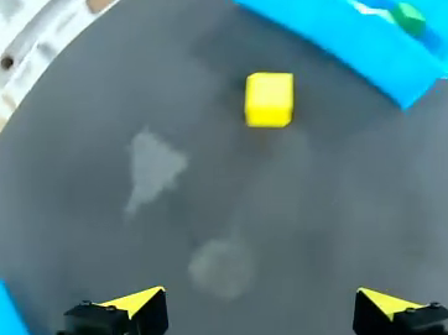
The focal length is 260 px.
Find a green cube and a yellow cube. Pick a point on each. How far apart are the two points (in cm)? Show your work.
Green cube: pixel (405, 12), depth ≈ 19.0 cm
Yellow cube: pixel (270, 89), depth ≈ 18.2 cm
Difference across the image ≈ 18.4 cm
Depth difference = 19.0 - 18.2 = 0.8 cm
Straight-line distance = sqrt(difference across the image^2 + depth difference^2) = sqrt(18.4^2 + 0.8^2) = 18.4 cm
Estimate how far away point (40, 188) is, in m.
0.204
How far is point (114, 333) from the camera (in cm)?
6.2
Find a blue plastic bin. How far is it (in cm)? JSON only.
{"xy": [317, 9], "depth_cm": 17.6}
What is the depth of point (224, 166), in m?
0.203
